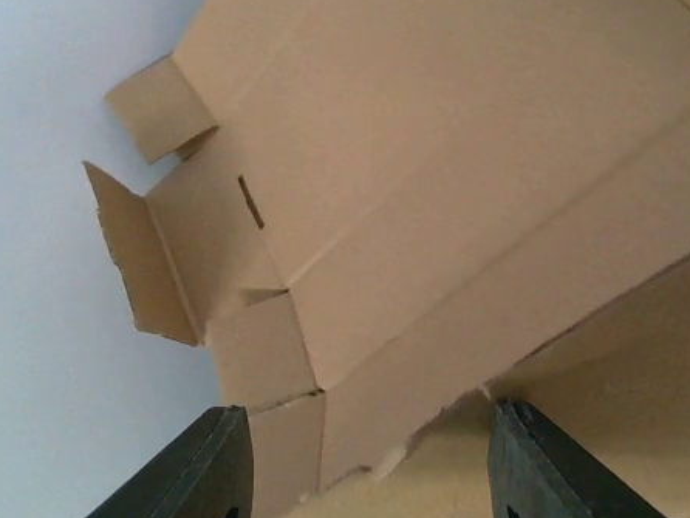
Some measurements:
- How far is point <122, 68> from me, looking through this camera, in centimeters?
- 29.2 cm
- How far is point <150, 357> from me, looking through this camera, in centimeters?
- 35.6 cm
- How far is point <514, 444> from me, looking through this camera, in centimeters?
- 8.6 cm
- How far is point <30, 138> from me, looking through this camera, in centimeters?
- 27.8 cm
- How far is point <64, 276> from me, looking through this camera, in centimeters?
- 31.0 cm
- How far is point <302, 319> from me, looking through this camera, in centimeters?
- 24.5 cm
